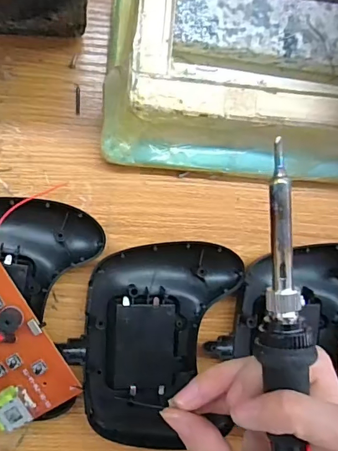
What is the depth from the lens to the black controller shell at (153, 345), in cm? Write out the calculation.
Opposite edges: (180, 242), (108, 440)
Physical size across the view ≈ 12.7 cm
Size in the image = sqrt((180 - 108)^2 + (440 - 242)^2) = 211 px
Focal length ≈ 440 px
Depth = focal length * physical size / size in the image = 440 * 12.7 / 211 = 26.5 cm
